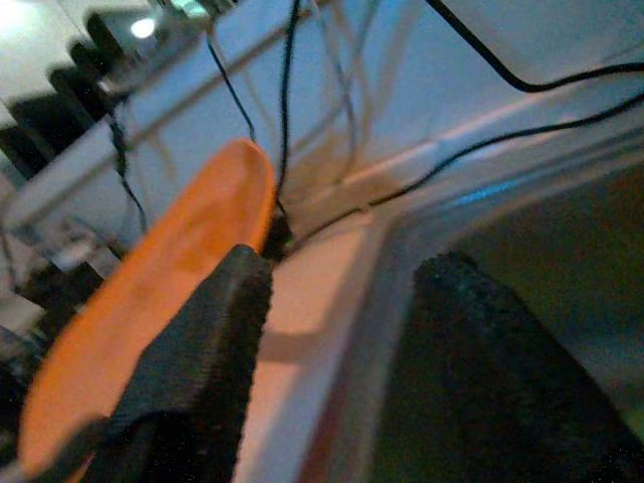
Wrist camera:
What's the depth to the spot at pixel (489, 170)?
37 cm
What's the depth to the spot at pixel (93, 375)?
26 cm
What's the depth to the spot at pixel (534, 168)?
33 cm
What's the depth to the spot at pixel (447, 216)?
34 cm
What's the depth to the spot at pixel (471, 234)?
32 cm
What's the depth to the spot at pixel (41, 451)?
21 cm
